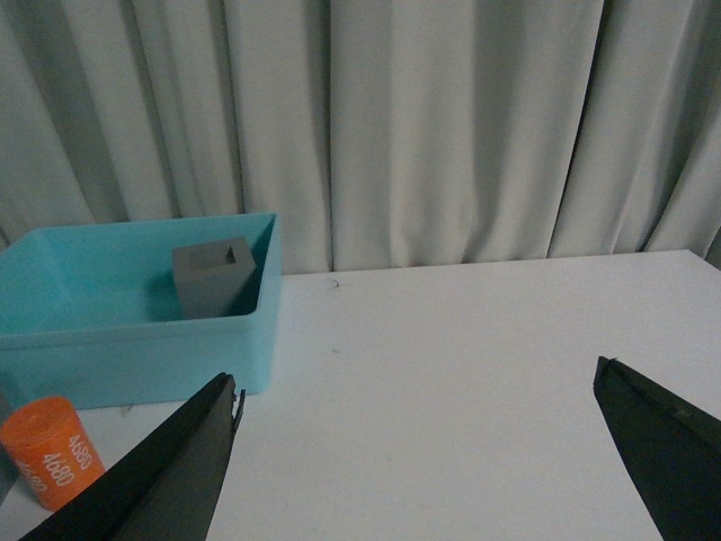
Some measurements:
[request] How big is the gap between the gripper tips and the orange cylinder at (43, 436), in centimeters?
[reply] 32.7 cm away.
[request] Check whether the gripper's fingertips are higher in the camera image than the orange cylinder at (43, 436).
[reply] Yes.
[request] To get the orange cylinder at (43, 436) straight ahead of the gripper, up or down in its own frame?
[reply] It's down.
